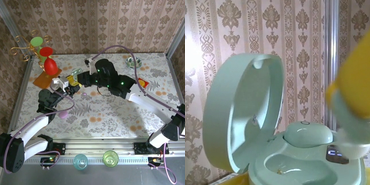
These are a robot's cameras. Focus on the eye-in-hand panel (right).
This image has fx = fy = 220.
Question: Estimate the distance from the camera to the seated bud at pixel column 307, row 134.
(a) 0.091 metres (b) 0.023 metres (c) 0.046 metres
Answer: (a)

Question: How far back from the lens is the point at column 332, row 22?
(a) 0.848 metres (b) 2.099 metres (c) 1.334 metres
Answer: (a)

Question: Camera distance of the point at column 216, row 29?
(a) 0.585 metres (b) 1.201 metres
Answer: (a)

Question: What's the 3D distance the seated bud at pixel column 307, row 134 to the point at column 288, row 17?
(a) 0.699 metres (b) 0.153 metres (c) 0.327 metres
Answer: (a)

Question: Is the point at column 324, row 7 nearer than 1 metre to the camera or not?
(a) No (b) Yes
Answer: (b)

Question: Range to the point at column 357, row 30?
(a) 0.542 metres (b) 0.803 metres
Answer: (b)

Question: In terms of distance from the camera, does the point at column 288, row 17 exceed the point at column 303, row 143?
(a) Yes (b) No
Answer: (a)

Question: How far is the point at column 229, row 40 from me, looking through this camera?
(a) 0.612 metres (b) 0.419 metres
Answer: (a)

